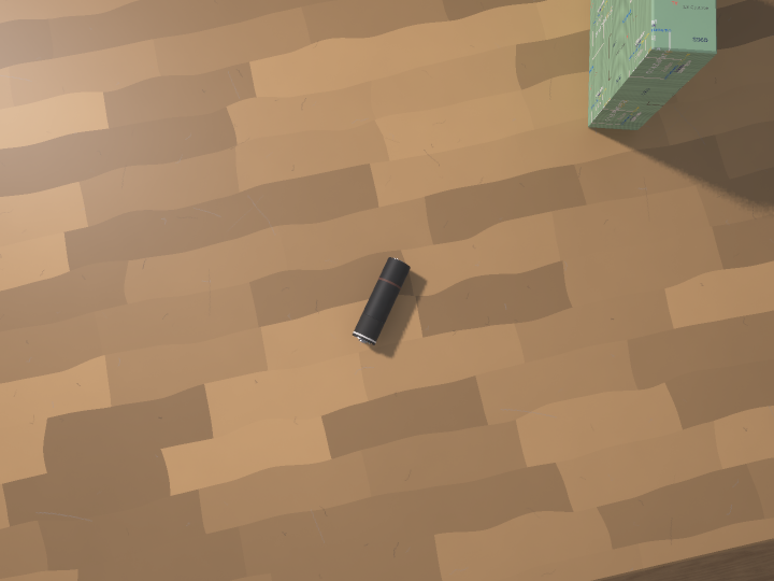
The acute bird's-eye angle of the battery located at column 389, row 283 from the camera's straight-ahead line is 25 deg.
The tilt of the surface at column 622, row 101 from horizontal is 90 deg.
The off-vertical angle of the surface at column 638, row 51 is 0 deg.
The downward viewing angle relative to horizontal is 82 deg.
